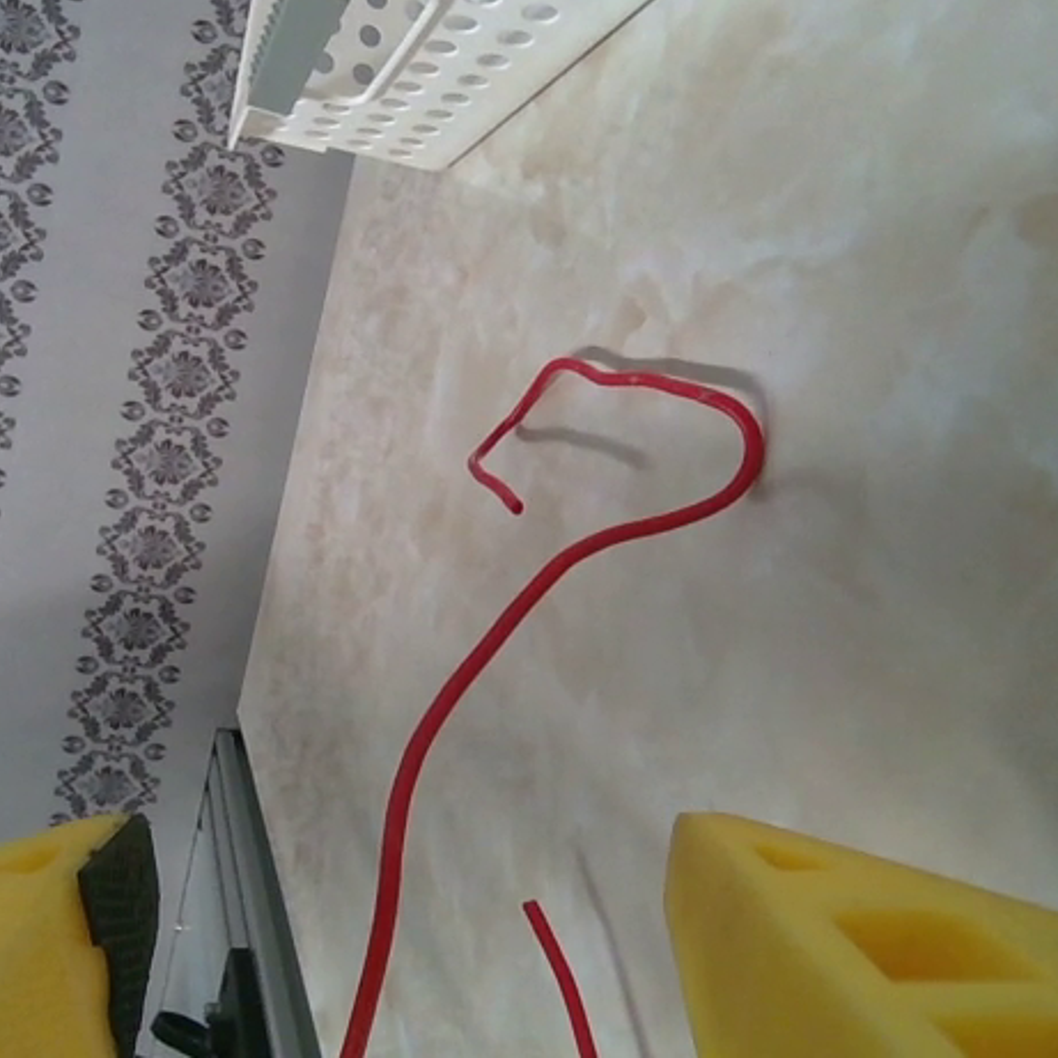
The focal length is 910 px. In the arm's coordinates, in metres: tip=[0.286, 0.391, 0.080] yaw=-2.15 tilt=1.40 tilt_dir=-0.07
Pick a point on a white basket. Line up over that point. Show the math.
White basket: at (446, 42)
Going straight down, the gripper lands at: (908, 895)
Gap right in the image ≈ -0.026 m
Gap up in the image ≈ 0.216 m
Image right, in the arm's axes = (cos(yaw), sin(yaw)) = (cos(-2.15), sin(-2.15)) = (-0.547, -0.837)
Image up, in the arm's axes = (-sin(yaw), cos(yaw)) = (0.837, -0.547)
Move = gap right × image right + gap up × image up = -0.026 × (-0.547, -0.837) + 0.216 × (0.837, -0.547) = (0.195, -0.096) m
New position = tip + move = (0.286, 0.391) + (0.195, -0.096) = (0.481, 0.295) m
Distance to move = √(0.195² + (-0.096)²) = 0.217 m
Already lined up (within 0.02 m)? 0.217 ≥ 0.02, so no
